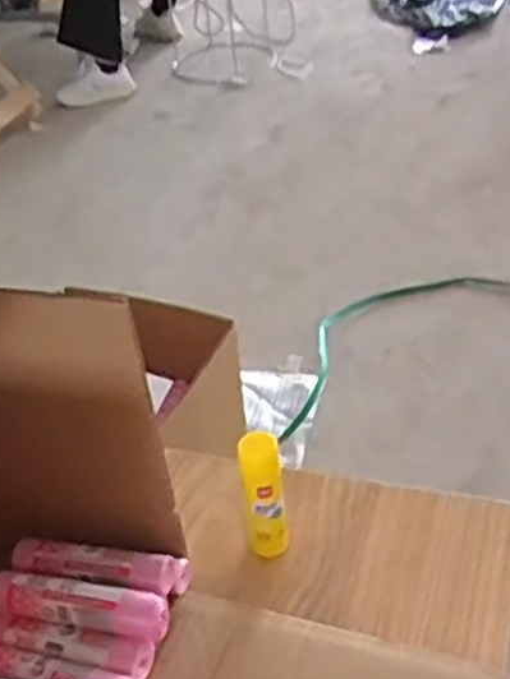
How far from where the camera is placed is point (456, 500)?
70.9 cm

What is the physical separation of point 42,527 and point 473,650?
344 millimetres

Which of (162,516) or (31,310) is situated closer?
(31,310)

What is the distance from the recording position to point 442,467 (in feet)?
4.809

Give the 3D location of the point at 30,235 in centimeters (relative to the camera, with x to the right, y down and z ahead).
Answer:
(-50.4, -22.1, 201.1)

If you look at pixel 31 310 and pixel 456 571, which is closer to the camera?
pixel 31 310

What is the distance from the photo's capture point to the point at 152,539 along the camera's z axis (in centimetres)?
64.3

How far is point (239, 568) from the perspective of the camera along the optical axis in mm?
677

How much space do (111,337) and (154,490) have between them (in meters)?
0.135

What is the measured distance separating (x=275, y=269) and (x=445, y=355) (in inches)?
20.33

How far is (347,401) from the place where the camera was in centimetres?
154.6

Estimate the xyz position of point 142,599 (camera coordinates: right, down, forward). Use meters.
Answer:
(-0.076, 0.174, 0.559)

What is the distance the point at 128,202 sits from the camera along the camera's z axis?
2.319 m

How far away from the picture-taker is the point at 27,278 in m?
2.003

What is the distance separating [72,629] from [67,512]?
0.371 ft

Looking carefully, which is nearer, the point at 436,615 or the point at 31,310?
the point at 31,310

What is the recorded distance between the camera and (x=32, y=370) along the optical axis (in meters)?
0.582

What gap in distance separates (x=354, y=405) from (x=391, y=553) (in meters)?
0.872

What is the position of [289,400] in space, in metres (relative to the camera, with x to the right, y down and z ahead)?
(0.066, 0.121, 1.658)

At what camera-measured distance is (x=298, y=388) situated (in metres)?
1.670

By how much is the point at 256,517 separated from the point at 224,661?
119 mm
